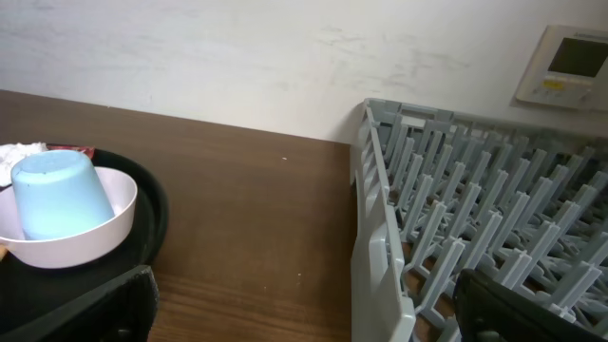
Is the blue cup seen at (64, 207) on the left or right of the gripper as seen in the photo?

left

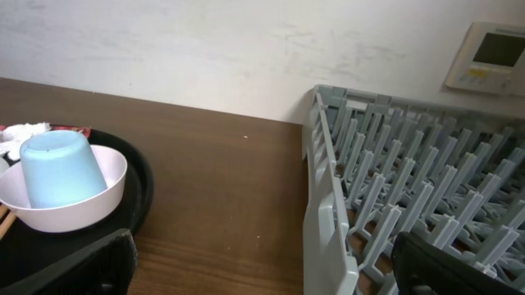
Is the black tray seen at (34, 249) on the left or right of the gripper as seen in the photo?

left

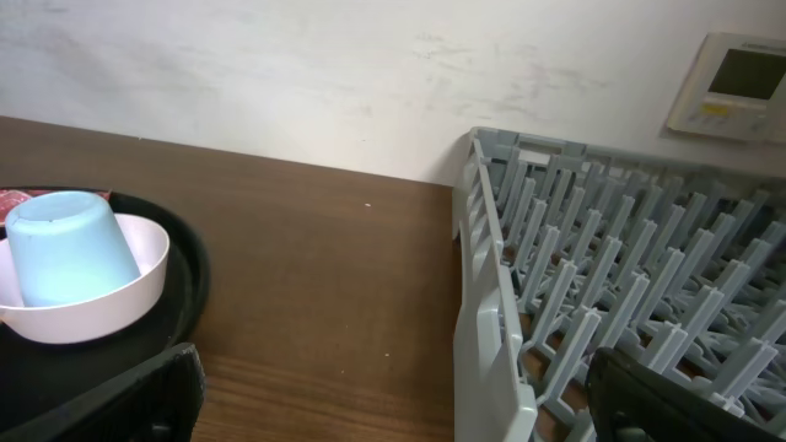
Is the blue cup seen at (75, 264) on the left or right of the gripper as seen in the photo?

left

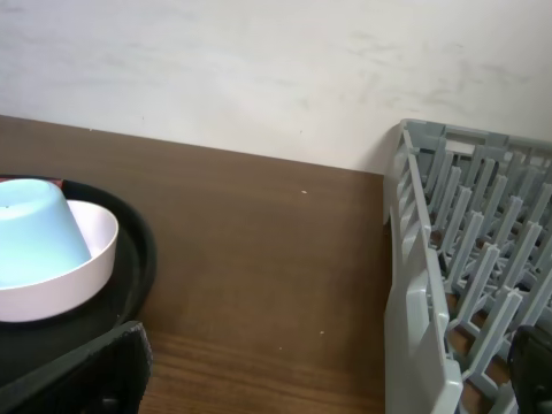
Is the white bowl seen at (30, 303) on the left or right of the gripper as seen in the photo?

left

